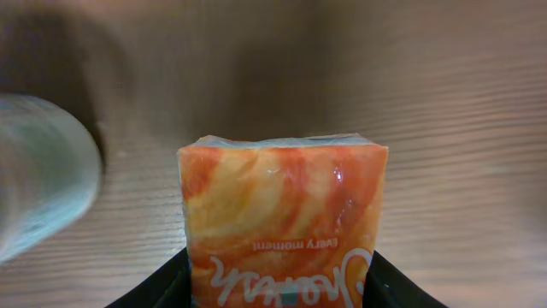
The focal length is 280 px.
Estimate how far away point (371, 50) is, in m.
0.145
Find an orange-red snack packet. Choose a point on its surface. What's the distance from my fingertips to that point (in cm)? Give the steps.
Where the fingertips would meet: at (272, 252), depth ≈ 9.5 cm
Orange-red snack packet: at (282, 195), depth ≈ 6.4 cm
Forward = object depth - fingertip depth = 6.4 - 9.5 = -3.1 cm
Right of the fingertips ≈ 0.3 cm
Down from the fingertips ≈ -2.4 cm
Straight-line distance = √(forward² + right² + down²) = √((-3.1)² + 0.3² + (-2.4)²) = 3.9 cm
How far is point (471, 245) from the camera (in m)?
0.163
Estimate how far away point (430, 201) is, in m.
0.158
